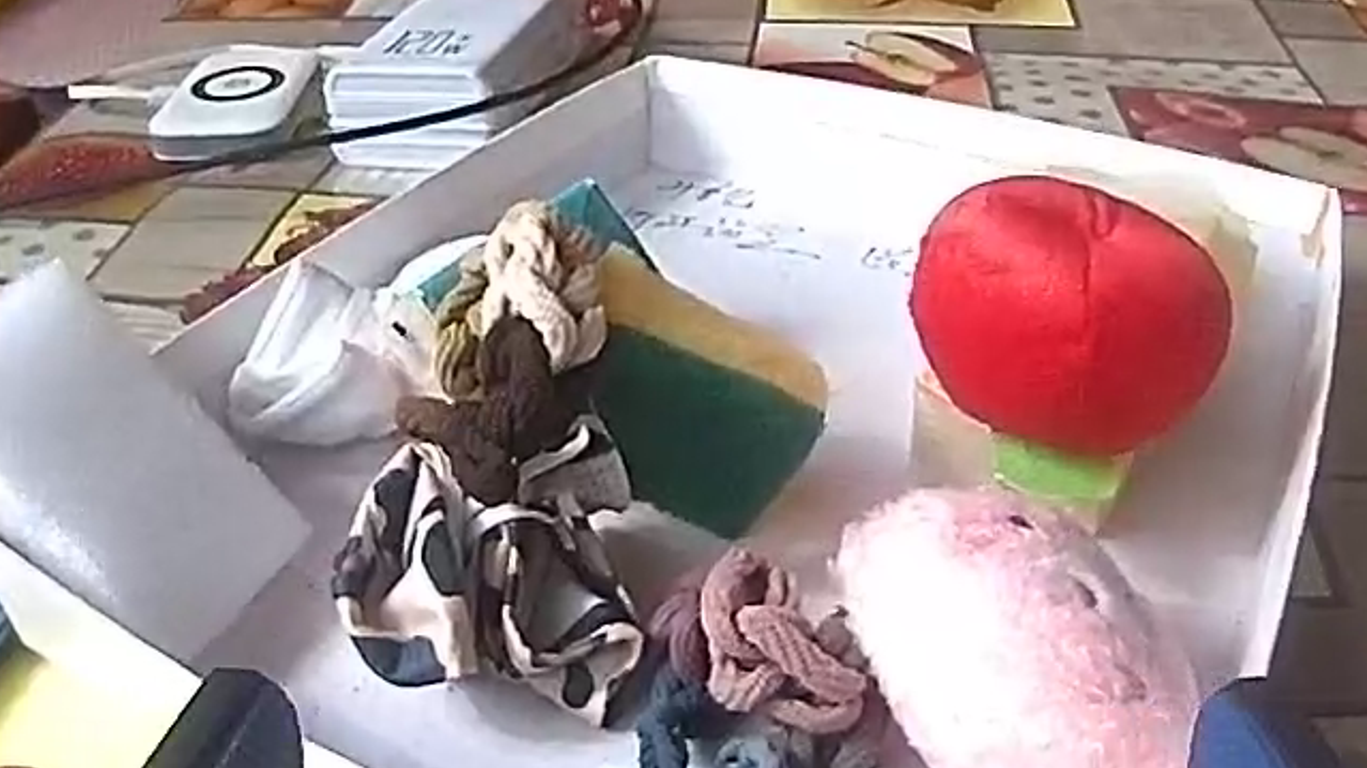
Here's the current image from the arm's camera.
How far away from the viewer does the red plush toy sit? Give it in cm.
Approximately 25.1 cm
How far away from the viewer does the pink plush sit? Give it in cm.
Approximately 19.5 cm
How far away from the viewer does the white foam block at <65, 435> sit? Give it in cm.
Approximately 24.5 cm
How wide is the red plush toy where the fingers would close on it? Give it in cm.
Approximately 6.7 cm
